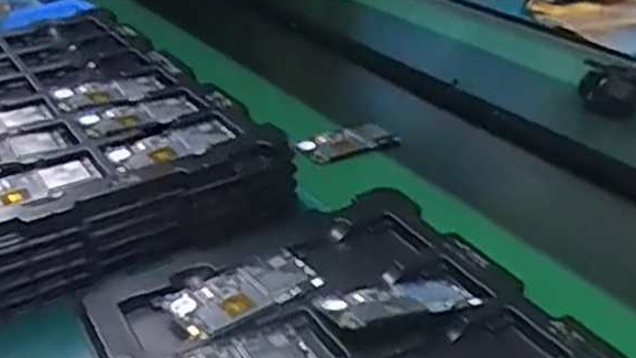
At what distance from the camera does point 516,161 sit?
1206mm

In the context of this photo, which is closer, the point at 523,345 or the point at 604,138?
the point at 523,345

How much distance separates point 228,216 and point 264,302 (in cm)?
12.9

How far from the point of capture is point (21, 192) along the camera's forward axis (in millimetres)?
674

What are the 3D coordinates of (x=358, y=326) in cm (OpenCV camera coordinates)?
(3.0, 11.1, 58.2)

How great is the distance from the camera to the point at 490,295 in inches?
24.80

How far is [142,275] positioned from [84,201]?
83 millimetres

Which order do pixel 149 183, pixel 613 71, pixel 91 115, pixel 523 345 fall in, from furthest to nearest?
pixel 613 71 > pixel 91 115 > pixel 149 183 > pixel 523 345

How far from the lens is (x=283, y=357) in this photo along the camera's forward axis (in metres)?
0.57

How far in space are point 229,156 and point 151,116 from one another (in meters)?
0.15

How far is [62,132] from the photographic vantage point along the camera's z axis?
0.78 m

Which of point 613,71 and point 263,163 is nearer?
point 263,163

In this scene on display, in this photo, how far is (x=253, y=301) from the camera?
61.4cm

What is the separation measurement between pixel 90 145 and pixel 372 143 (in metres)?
0.38

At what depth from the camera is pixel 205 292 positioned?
2.050 ft

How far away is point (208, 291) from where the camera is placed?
2.047ft

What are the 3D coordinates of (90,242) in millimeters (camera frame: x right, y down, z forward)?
(-196, 55, 653)

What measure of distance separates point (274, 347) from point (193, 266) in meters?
0.13

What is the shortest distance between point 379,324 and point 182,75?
46.1 cm

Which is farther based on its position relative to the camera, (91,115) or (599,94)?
(599,94)

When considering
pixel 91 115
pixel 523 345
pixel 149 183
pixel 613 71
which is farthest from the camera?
pixel 613 71

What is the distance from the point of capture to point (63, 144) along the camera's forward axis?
0.75 meters

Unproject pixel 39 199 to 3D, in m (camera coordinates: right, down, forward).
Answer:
(-0.242, 0.018, 0.657)
